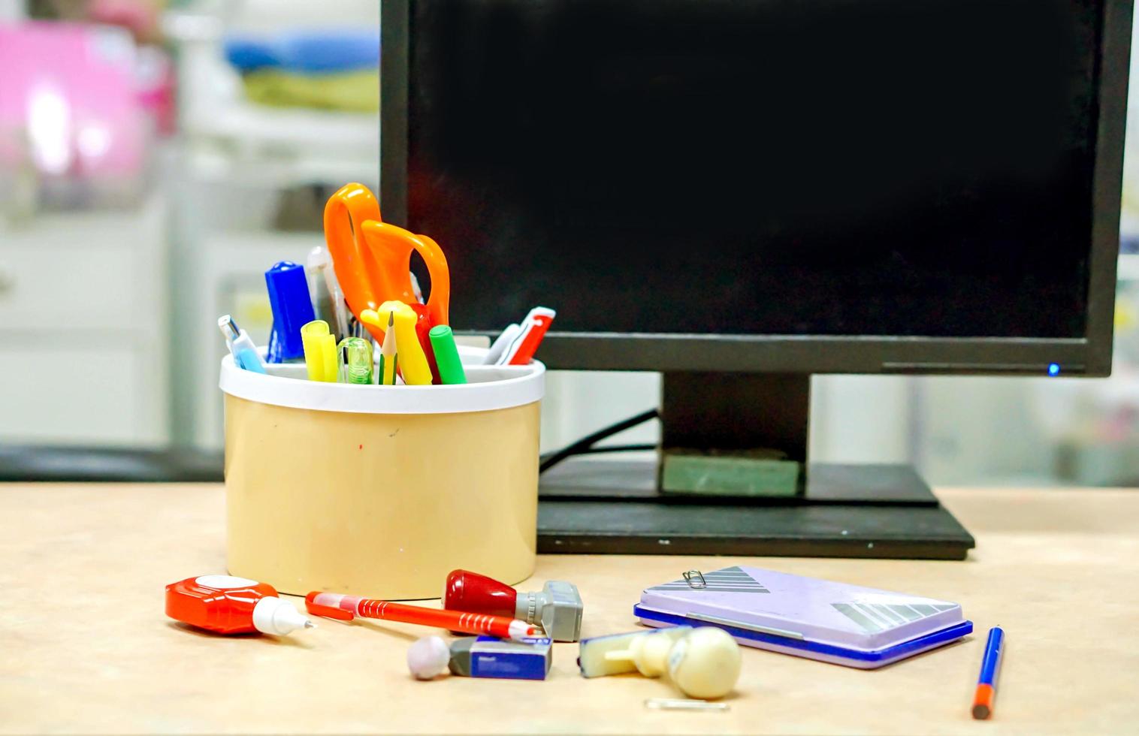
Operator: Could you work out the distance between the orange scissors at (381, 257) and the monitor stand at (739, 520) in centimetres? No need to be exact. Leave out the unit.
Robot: 27
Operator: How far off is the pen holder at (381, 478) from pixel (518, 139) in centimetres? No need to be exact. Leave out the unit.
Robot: 27
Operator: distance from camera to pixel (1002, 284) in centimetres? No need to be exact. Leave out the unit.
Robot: 108
